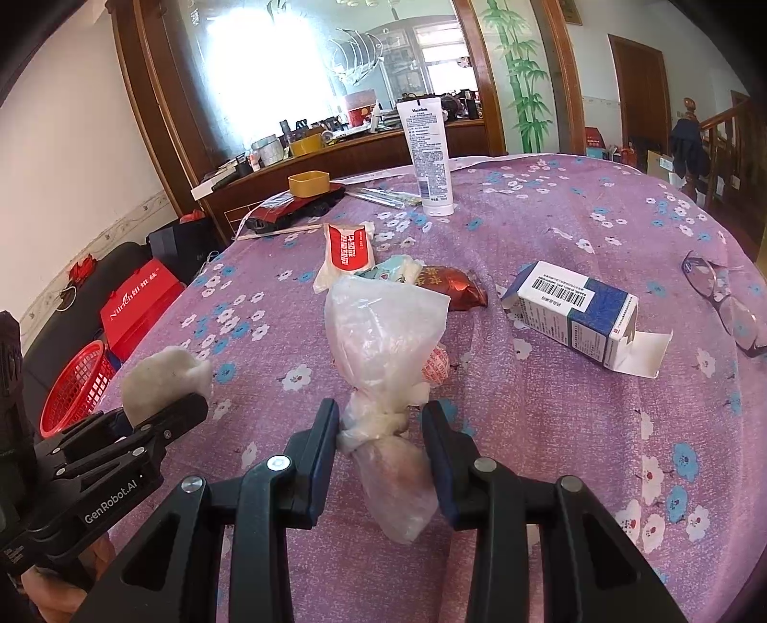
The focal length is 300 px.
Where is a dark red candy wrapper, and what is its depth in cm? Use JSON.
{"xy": [443, 280], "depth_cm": 21.5}
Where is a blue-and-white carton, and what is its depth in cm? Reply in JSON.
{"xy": [587, 314], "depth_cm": 13.6}
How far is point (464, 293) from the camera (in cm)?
21.3
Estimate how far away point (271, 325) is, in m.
0.275
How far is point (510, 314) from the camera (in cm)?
19.8
